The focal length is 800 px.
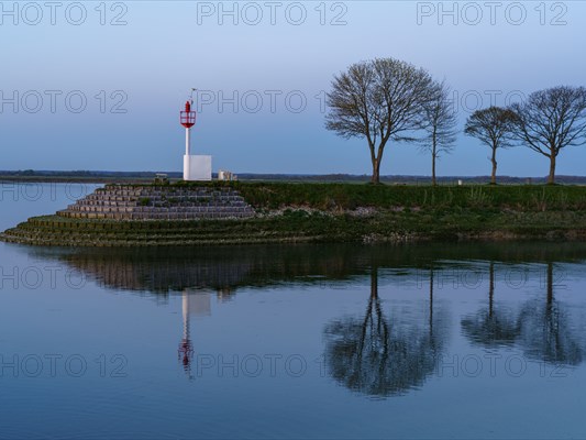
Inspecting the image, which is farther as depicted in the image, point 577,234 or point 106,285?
point 577,234

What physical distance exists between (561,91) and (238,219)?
44.7m

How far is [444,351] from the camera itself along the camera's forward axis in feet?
58.9

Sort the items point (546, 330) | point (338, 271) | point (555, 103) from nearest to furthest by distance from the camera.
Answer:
point (546, 330) < point (338, 271) < point (555, 103)

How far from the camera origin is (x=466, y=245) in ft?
136

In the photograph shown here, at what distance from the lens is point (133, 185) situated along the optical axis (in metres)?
45.8

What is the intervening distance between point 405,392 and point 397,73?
51790 millimetres

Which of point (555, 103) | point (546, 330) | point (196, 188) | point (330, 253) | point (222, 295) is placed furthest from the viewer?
point (555, 103)

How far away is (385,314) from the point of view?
72.9ft

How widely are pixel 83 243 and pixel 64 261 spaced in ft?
19.7

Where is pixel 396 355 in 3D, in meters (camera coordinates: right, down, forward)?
(2.28, 2.99, 17.55)

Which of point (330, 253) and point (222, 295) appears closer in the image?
point (222, 295)

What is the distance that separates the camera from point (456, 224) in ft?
155

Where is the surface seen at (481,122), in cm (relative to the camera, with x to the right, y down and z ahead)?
(1822, -943, 7712)

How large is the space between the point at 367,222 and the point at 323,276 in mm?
17552

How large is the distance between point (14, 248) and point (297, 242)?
14102 mm

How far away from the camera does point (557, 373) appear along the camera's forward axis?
1634 cm

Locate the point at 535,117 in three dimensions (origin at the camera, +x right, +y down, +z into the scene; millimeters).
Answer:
(22952, -9710, 75113)

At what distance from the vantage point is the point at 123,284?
1077 inches

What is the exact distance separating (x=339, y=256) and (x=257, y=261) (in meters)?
4.13

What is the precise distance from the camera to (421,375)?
16058mm

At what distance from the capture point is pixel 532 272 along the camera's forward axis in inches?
1228
